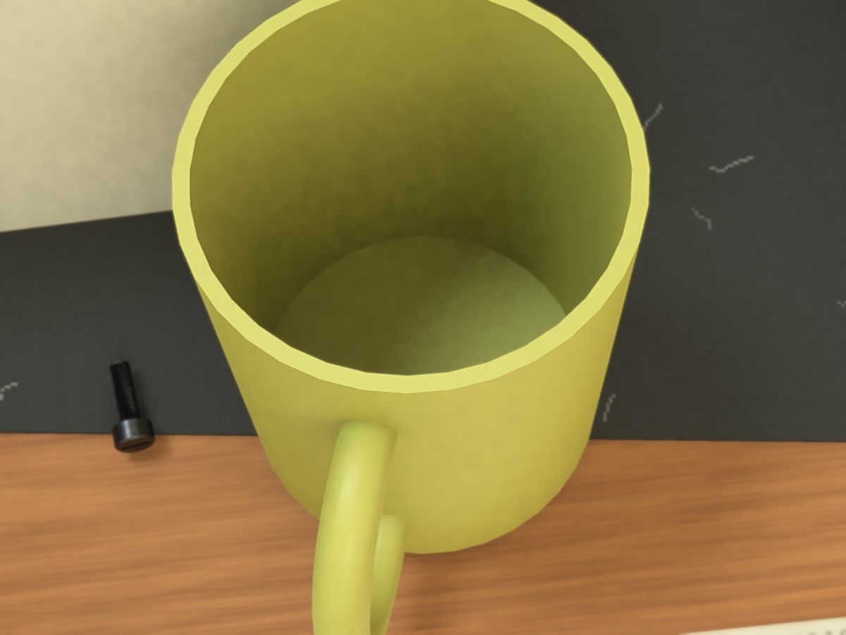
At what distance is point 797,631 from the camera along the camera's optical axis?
4.021 feet

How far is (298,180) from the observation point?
0.294 meters

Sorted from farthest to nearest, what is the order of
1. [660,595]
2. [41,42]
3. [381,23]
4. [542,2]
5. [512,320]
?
[542,2] > [512,320] > [660,595] > [41,42] > [381,23]

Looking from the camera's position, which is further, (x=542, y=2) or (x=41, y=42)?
(x=542, y=2)

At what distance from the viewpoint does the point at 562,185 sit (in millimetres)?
286

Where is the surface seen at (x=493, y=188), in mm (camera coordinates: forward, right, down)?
(310, 16, -29)

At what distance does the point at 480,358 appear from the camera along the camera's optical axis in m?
0.326

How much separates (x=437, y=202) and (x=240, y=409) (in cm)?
6.8

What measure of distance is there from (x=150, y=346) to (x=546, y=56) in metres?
0.132

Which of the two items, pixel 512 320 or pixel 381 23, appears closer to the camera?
pixel 381 23

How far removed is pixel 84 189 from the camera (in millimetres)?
335

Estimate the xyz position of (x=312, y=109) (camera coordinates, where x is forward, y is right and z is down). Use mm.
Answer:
(276, -22, -42)

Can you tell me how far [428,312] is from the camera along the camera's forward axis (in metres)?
0.331

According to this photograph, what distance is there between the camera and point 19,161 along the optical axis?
0.320 meters

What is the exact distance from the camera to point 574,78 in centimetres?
25.1

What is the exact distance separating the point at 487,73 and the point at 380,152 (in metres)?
0.040

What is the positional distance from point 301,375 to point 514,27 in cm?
7.9
